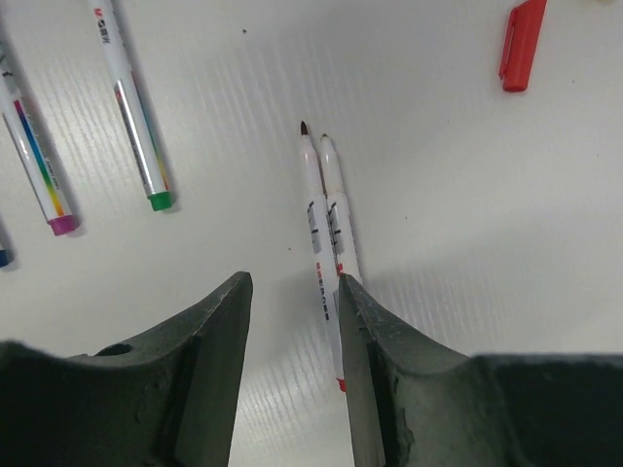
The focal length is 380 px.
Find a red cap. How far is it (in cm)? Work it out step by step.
Position in the image: (527, 17)
Edges: (505, 41), (536, 47)
Span in the image = √((536 - 505)² + (47 - 41)²) = 32 px
Physical span ≈ 1.4 cm
Depth = focal length × physical span / span in the image = 380 × 1.4 / 32 = 16.6 cm
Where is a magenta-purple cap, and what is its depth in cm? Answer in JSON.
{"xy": [63, 224], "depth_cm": 17.5}
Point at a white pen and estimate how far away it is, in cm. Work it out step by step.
Position in the image: (316, 201)
Edges: (303, 121), (345, 390)
Span in the image = √((345 - 303)² + (390 - 121)²) = 272 px
Physical span ≈ 13.5 cm
Depth = focal length × physical span / span in the image = 380 × 13.5 / 272 = 18.9 cm
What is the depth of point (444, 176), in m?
0.192
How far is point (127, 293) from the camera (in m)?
0.187
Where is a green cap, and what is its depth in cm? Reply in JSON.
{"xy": [161, 199], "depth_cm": 17.7}
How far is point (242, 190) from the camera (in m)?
0.185
